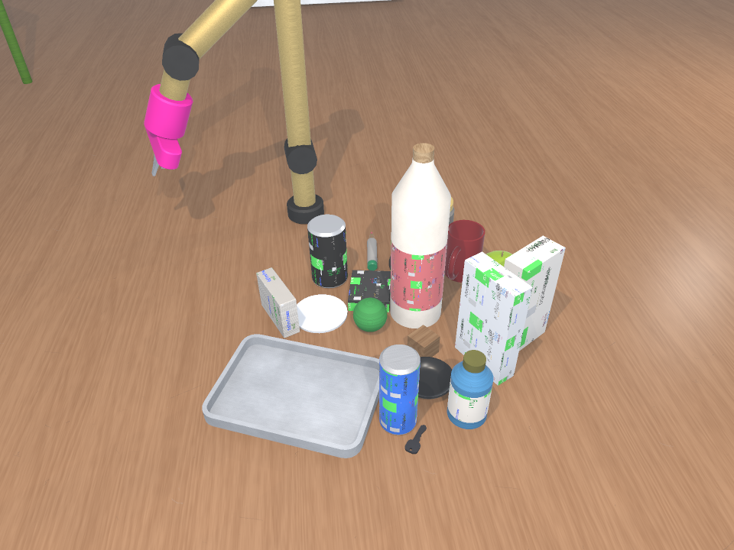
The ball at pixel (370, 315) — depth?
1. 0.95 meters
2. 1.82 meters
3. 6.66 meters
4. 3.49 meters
1.
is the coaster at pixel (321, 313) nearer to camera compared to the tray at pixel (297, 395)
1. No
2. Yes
1.
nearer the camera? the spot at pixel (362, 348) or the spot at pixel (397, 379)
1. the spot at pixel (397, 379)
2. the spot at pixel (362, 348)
1.
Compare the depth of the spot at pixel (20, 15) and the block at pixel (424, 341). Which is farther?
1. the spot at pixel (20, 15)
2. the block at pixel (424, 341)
1.
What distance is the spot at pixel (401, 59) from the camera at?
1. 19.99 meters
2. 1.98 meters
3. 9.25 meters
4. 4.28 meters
2.
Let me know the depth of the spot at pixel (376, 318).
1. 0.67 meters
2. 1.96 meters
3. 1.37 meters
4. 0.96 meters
4.
